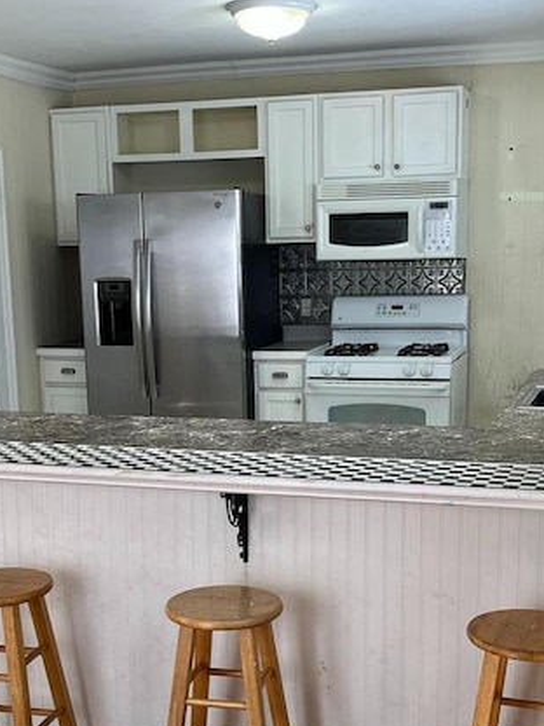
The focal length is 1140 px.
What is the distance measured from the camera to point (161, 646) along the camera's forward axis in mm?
3025

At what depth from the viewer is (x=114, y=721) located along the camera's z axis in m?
3.09

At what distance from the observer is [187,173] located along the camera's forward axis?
6402 mm

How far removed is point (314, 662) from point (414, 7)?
3001 millimetres

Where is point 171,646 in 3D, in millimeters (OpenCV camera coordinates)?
(-270, 762, 3011)

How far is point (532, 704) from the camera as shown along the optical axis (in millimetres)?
2408

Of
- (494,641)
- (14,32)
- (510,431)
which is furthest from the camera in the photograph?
(14,32)

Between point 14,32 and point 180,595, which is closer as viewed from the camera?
point 180,595

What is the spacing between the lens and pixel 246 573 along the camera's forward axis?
2922mm

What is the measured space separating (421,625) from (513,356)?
3.36 m

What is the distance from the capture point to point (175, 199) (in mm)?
5583

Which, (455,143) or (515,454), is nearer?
(515,454)

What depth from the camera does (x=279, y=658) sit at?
2.91 metres

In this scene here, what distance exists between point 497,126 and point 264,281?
1390mm

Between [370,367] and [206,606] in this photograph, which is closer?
[206,606]

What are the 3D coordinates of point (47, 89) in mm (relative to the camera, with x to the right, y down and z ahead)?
(-1203, -1451, 6325)

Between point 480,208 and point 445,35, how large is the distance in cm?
87

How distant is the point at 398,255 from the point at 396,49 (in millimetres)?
1010

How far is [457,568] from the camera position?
108 inches

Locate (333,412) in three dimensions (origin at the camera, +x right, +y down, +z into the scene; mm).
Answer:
(305, 249, 5641)

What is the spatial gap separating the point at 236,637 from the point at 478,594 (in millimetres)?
658

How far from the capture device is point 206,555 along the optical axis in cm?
297

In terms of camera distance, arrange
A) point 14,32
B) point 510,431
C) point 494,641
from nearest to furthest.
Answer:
point 494,641, point 510,431, point 14,32
